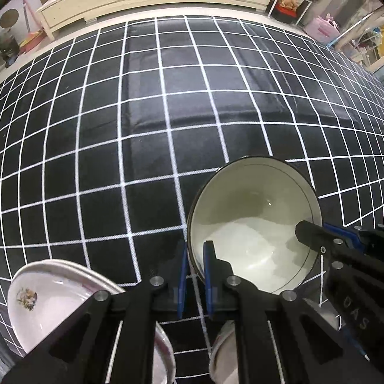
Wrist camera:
what is distance of the black checked tablecloth at (132, 118) to the camera
Give it in meters. Number only.
Answer:
0.169
Report the depth value at the point at (162, 318). Give it in meters. Number only.
Answer:
0.063
Of the point at (328, 217) and the point at (45, 249), which one is farther from the camera?
Answer:
point at (328, 217)
the point at (200, 345) further from lens than the point at (313, 179)
Answer:
no
